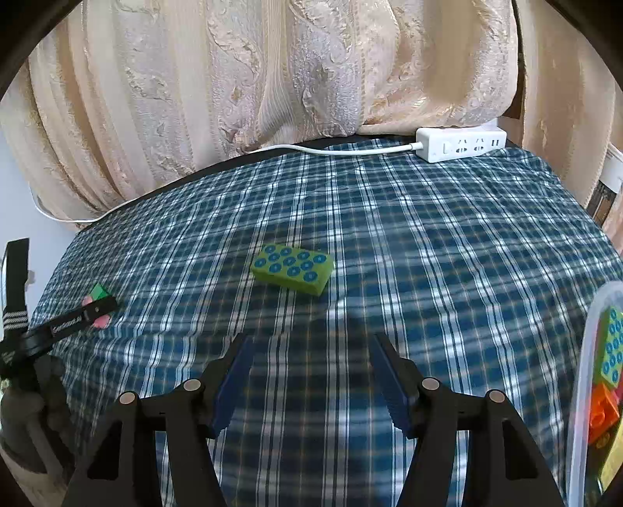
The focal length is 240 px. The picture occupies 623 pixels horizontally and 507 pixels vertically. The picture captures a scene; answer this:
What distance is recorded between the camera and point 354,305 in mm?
165

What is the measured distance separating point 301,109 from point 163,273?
0.979ft

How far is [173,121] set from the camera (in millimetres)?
318

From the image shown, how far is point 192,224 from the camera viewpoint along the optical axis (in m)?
0.28

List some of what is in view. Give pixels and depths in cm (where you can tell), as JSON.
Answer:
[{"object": "white power strip", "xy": [461, 144], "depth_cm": 25.8}, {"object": "tub", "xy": [584, 371]}, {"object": "green studded brick", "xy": [294, 268], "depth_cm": 17.9}]

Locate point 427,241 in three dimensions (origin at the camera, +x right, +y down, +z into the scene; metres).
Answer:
(0.098, -0.028, 0.188)

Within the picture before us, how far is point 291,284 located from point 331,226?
0.08 metres

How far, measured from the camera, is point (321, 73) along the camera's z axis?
0.751 ft

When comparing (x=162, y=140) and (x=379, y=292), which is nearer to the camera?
(x=379, y=292)

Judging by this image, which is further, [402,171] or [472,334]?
[402,171]

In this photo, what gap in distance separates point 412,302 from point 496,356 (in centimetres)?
7.3

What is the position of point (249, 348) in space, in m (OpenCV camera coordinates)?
(-0.029, 0.034, 0.104)

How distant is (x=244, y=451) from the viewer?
0.11 meters

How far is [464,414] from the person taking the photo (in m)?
0.06

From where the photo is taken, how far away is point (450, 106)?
0.22 m

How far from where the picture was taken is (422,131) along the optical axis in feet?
0.83

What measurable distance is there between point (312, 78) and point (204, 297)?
0.30m

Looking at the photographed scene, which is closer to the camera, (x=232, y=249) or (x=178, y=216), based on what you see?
(x=232, y=249)
